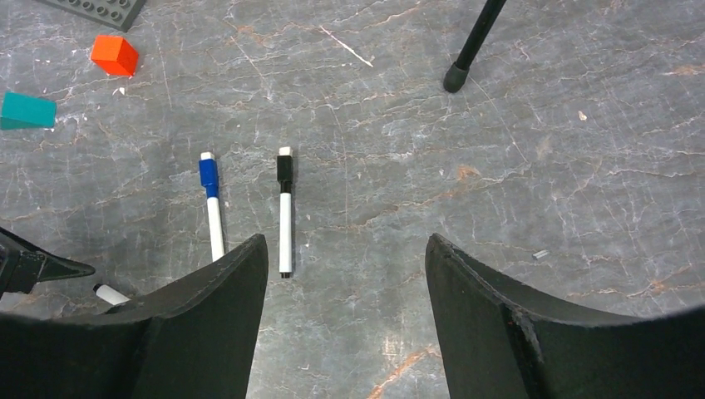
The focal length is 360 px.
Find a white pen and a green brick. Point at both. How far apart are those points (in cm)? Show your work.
White pen: pixel (285, 160), depth ≈ 30.8 cm
Green brick: pixel (27, 112), depth ≈ 32.4 cm
Difference in the image plane ≈ 24.2 cm
Depth difference = 32.4 − 30.8 = 1.6 cm
Straight-line distance = √(difference in the image plane² + depth difference²) = √(24.2² + 1.6²) = 24.3 cm
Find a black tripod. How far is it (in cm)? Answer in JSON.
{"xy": [456, 75], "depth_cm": 31.6}
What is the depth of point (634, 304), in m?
0.288
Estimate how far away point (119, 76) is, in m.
0.345
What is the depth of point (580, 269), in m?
0.295
